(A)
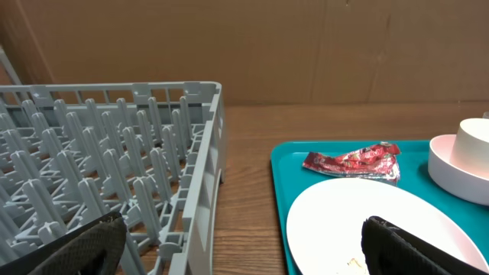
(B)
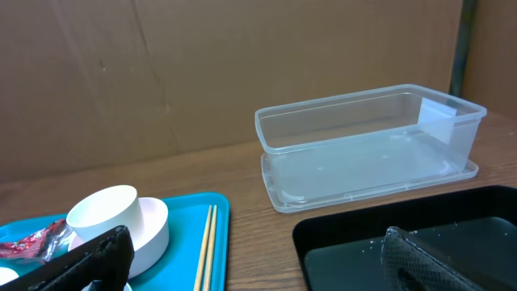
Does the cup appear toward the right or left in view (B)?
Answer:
left
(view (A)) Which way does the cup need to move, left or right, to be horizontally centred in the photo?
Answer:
left
